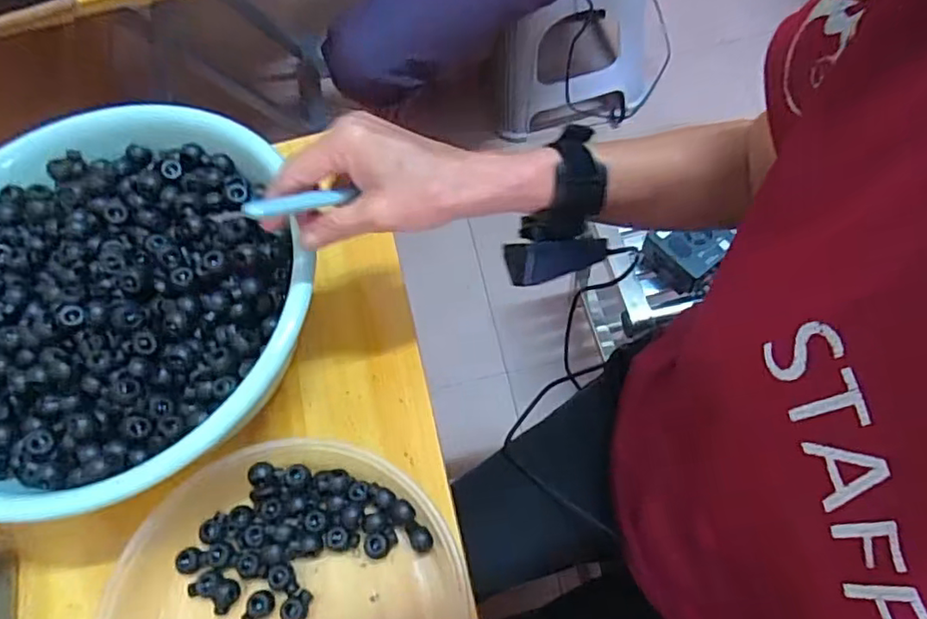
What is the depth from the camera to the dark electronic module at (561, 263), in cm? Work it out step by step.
Opposite edges: (506, 266), (607, 256)
Real size parallel to the image plane ≈ 6.8 cm
Apparent size = sqrt((607 - 506)^2 + (266 - 256)^2) = 101 px
Focal length ≈ 600 px
Distance = focal length * real size / apparent size = 600 * 6.8 / 101 = 40.4 cm
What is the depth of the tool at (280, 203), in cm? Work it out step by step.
Opposite edges: (220, 217), (357, 194)
Real size parallel to the image plane ≈ 7.6 cm
Apparent size = sqrt((357 - 220)^2 + (217 - 194)^2) = 139 px
Distance = focal length * real size / apparent size = 600 * 7.6 / 139 = 32.8 cm
